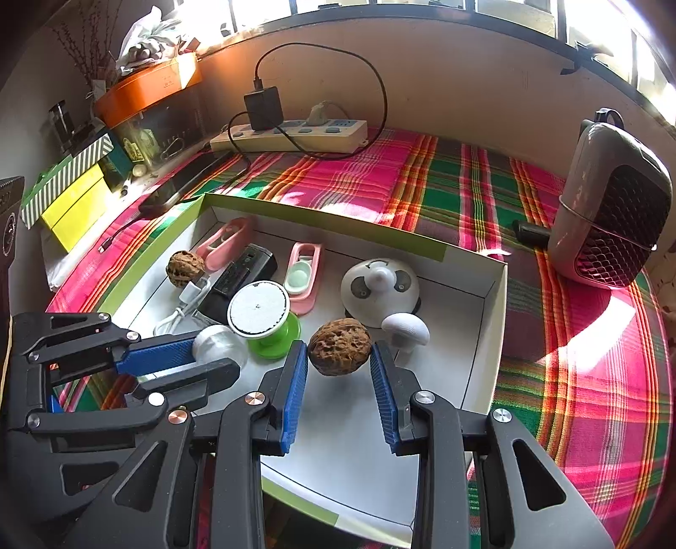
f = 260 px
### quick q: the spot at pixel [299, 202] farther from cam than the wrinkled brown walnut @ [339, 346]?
Yes

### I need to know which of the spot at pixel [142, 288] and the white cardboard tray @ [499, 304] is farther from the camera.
spot at pixel [142, 288]

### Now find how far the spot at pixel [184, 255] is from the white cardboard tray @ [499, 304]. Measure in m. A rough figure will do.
0.20

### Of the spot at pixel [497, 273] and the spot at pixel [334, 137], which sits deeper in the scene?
spot at pixel [334, 137]

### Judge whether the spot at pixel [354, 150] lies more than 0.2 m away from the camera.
Yes

